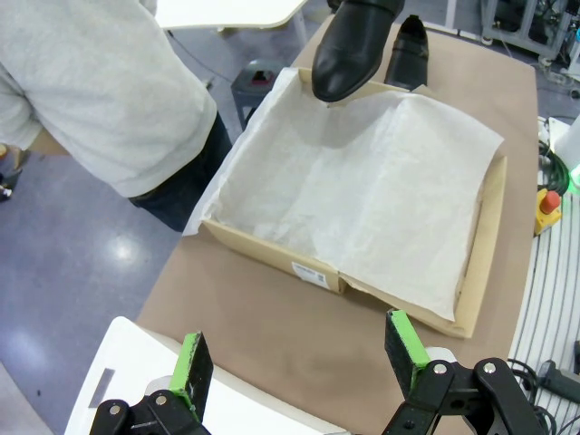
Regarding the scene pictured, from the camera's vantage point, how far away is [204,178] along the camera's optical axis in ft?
2.728

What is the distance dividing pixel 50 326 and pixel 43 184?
1.241 metres

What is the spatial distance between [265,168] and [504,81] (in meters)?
0.620

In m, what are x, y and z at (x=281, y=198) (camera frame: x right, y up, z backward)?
(-0.015, 0.043, -0.569)

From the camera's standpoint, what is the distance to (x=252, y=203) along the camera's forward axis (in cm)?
52.6

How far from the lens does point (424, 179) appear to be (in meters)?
0.464

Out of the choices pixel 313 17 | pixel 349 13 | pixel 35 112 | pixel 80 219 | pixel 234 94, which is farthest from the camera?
pixel 313 17

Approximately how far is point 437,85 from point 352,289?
0.494m

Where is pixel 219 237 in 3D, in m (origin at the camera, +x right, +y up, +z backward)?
(-0.112, -0.024, -0.514)

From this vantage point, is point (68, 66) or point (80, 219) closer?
point (68, 66)

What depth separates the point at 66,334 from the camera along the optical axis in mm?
1612

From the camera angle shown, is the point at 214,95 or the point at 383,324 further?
the point at 214,95

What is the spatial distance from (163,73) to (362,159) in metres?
0.409

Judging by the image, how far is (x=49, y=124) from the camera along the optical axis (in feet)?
1.629

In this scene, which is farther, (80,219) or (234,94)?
(80,219)

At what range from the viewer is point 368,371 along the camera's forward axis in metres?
0.443

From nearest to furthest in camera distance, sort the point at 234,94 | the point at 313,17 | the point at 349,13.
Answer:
the point at 349,13
the point at 234,94
the point at 313,17

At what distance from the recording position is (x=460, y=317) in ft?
1.415

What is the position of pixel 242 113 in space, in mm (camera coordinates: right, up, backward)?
(-237, 541, -1562)

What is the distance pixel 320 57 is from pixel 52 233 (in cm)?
238.2

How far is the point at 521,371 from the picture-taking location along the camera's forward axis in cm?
48.1

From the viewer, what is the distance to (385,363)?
1.453 feet

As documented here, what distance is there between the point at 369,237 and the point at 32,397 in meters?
2.393
